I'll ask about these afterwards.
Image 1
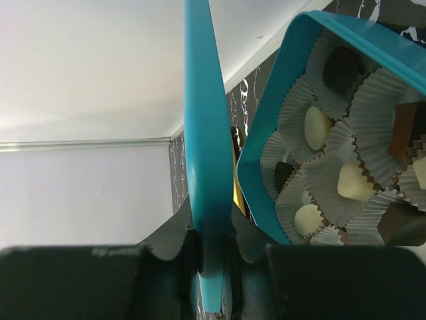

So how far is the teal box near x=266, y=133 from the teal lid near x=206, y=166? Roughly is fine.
0.22 metres
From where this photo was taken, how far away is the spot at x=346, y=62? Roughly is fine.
0.19 metres
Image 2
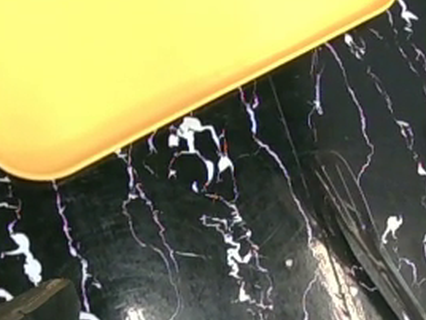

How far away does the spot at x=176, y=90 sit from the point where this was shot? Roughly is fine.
0.38 metres
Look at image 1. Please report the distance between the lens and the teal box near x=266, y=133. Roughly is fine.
0.28 metres
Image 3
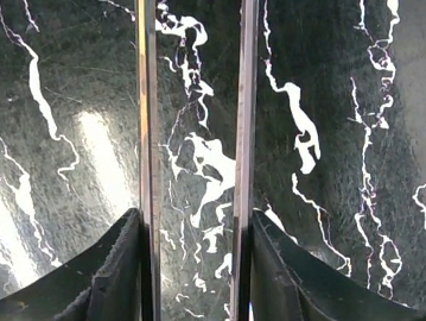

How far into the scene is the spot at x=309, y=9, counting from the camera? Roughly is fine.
0.24 metres
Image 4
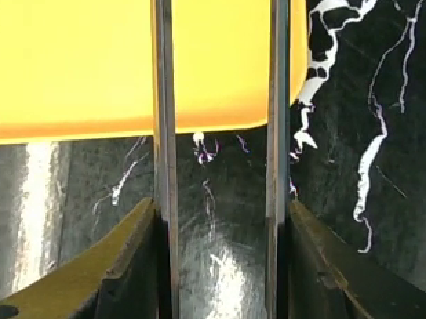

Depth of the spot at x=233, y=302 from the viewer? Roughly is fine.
0.31 metres
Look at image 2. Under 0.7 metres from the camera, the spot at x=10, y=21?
yep
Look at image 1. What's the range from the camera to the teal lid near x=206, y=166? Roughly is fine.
0.07 metres
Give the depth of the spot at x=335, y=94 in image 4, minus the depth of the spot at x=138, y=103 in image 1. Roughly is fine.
-0.32 metres
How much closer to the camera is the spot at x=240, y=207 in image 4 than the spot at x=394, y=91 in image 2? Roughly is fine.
0.14 metres
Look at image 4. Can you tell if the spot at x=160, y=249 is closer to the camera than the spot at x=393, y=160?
yep
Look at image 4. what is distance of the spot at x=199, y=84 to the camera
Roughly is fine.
0.28 metres
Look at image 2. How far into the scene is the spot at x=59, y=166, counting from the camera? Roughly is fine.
0.35 metres
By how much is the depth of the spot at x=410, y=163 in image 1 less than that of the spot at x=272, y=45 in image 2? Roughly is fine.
0.26 metres
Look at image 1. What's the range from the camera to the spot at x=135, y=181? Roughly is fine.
1.08 metres
